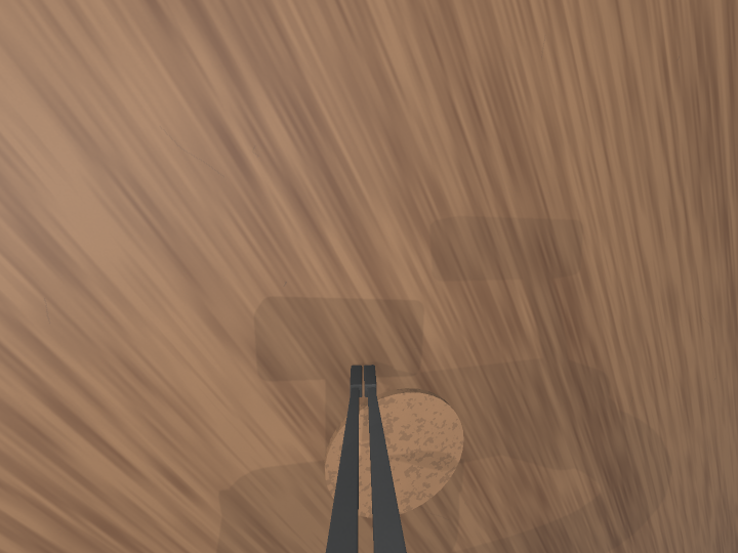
Operator: Who is nearer to the camera, the surface at [735, 296] or the coaster @ [410, 445]?
[A] the surface at [735, 296]
[B] the coaster @ [410, 445]
Robot: B
Operator: What distance is the surface at [607, 135] from the camera at?
[A] 10.7 centimeters
[B] 22.6 centimeters
[C] 15.5 centimeters
[D] 7.3 centimeters
Robot: C
Operator: Distance of the surface at [651, 541] from the lens?
[A] 38.6 centimeters
[B] 56.9 centimeters
[C] 83.8 centimeters
[D] 26.2 centimeters
Robot: D
Operator: How far is the surface at [508, 366] from me, looking through this camera?
[A] 17.4 centimeters
[B] 37.8 centimeters
[C] 8.0 centimeters
[D] 82.1 centimeters
Robot: A
Operator: How far does the camera sit from the surface at [395, 165]?
[A] 4.5 centimeters
[B] 13.0 centimeters
[C] 7.6 centimeters
[D] 2.6 centimeters
Robot: B
Operator: For the surface at [390, 435] and the surface at [542, 529], whose distance to the camera is larger?
[A] the surface at [390, 435]
[B] the surface at [542, 529]
Robot: B
